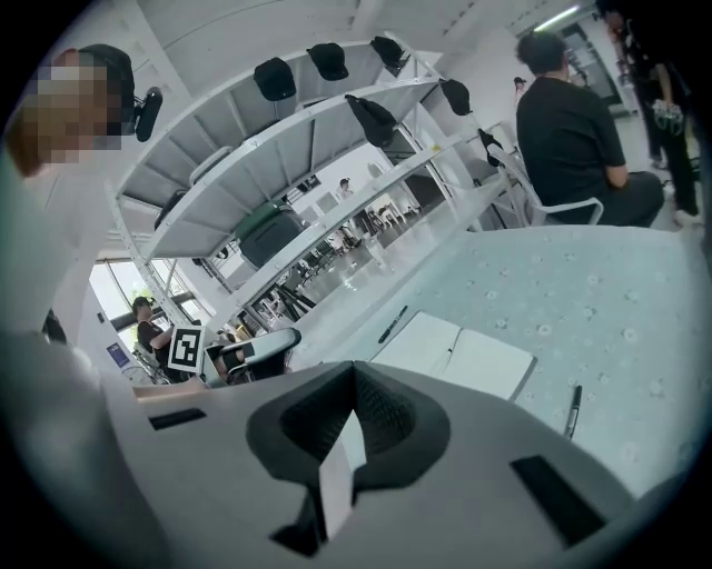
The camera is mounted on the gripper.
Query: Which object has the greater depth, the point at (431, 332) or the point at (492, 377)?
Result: point at (431, 332)
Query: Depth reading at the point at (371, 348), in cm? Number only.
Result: 45.6
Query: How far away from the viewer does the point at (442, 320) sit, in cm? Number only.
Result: 36.7
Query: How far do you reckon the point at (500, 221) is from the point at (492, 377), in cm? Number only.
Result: 182.1
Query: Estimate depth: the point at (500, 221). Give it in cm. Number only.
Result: 132.8
